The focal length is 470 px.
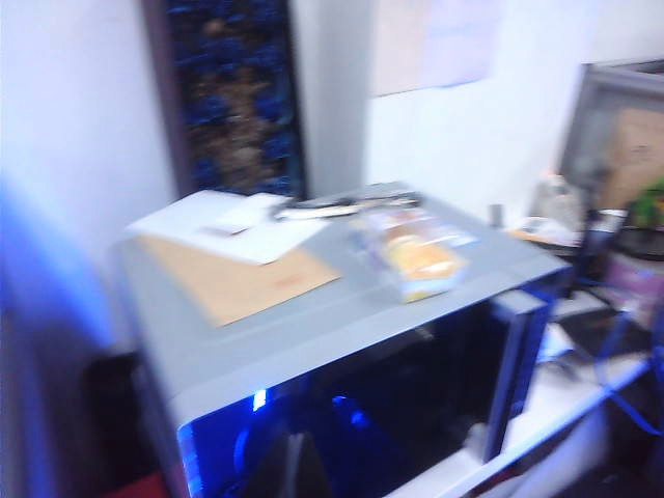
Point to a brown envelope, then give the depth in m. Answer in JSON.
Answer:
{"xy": [240, 281], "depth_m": 0.499}

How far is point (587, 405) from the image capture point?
747 mm

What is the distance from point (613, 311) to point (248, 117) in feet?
2.365

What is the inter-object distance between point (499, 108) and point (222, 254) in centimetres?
72.3

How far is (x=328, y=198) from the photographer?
688mm

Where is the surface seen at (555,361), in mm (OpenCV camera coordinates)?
(358, 186, 789)

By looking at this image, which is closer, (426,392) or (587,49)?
(426,392)

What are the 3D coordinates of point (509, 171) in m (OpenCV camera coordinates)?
(0.399, -0.185, 1.115)

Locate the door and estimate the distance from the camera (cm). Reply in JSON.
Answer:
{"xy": [415, 398], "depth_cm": 51.9}

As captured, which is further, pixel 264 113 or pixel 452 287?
pixel 264 113

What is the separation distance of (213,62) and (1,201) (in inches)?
15.84

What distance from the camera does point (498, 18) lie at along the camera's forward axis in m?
0.891

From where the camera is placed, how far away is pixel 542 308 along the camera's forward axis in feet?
1.681

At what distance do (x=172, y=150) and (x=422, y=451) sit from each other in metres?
0.573

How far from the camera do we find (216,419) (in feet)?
1.180

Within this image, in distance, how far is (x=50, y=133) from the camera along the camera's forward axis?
74.8cm

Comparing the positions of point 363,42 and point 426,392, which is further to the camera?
point 363,42

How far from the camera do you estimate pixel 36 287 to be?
837mm

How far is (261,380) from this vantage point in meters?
0.380
